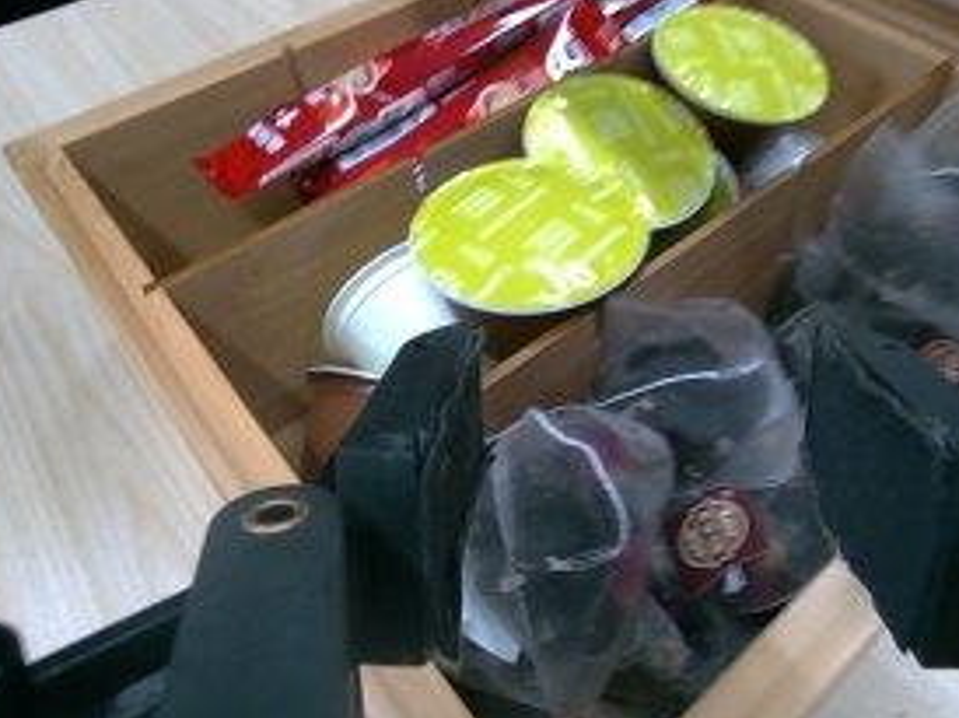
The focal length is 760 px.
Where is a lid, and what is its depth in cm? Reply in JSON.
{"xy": [533, 229], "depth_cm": 16.7}
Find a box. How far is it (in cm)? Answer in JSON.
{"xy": [218, 274], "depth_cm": 17.3}
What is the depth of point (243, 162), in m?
0.197
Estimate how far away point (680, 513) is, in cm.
16.0
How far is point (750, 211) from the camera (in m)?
0.184
